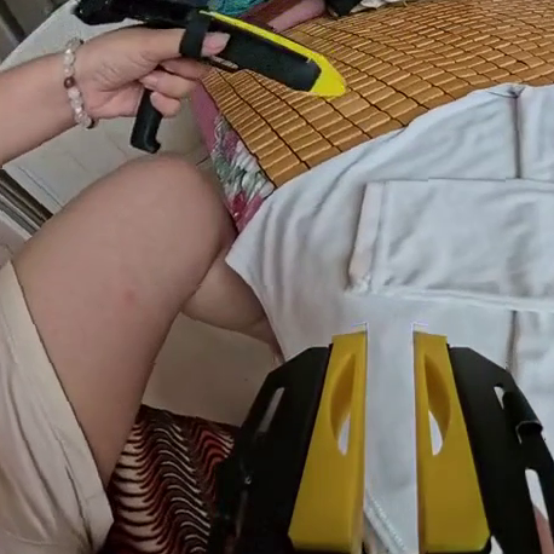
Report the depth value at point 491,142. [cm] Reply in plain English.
From where the picture was taken, point 491,142 is about 28.1 cm away.
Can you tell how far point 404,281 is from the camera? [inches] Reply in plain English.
The z-distance from the camera to point 404,281 is 9.4 in.
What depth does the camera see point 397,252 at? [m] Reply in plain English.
The distance from the camera to point 397,252 is 0.254 m.
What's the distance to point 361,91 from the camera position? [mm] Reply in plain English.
Looking through the camera, point 361,91 is about 417 mm away.
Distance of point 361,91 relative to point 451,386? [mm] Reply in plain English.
From point 451,386 to point 361,91 it is 441 mm.
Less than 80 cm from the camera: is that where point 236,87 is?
Yes.
